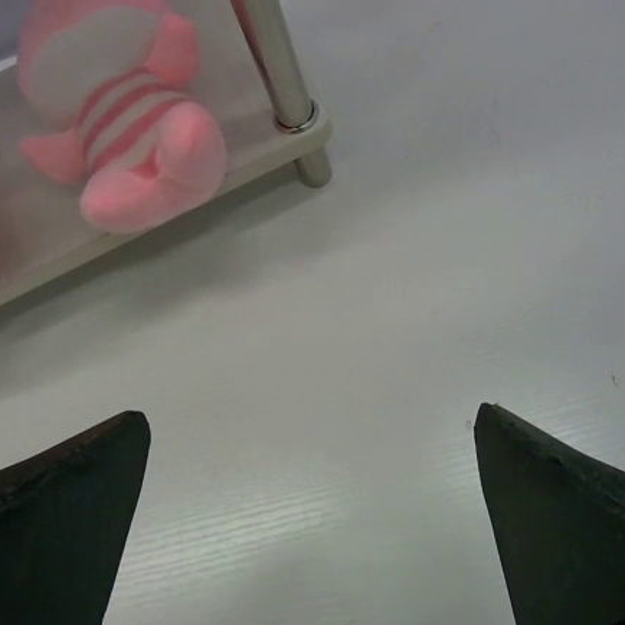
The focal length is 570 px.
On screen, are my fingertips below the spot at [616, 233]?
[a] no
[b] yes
[b]
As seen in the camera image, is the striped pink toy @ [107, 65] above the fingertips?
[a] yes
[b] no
[a]
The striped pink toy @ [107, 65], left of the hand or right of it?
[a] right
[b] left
[b]
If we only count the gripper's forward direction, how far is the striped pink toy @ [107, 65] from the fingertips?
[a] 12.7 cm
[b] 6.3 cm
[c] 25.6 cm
[c]
